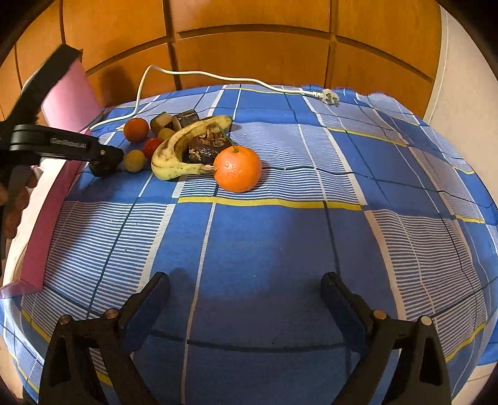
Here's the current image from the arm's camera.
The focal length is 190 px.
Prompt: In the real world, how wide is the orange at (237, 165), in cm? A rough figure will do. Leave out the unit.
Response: 4

